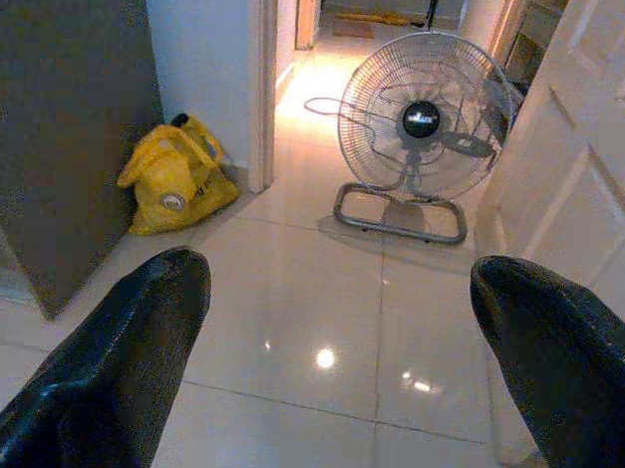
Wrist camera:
* **closer to camera (the point at (165,188) vs the point at (402,449)):** The point at (402,449).
* **the point at (344,325) or the point at (554,211) in front:** The point at (554,211).
* **distance from camera to the point at (556,34):** 0.951m.
* **distance from camera to the point at (438,34):** 0.990m.
* **the point at (438,34) to the point at (79,337) straight line:** 1.110m.
